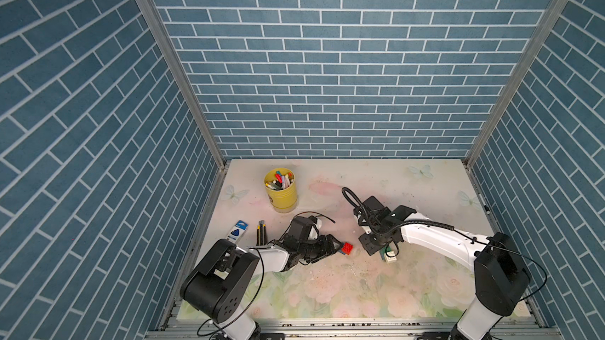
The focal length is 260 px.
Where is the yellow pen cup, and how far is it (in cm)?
(280, 184), 101.0 cm
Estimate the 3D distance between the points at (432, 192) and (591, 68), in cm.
61.5
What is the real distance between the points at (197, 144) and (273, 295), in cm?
67.9
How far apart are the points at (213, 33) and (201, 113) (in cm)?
32.5
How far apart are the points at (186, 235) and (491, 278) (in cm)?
99.3
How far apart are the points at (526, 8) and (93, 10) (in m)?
1.168
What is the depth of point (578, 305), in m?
0.718
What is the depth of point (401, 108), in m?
1.051
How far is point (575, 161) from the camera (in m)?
0.725
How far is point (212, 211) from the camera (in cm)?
107.2
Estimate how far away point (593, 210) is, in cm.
67.5
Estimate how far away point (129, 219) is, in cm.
70.3
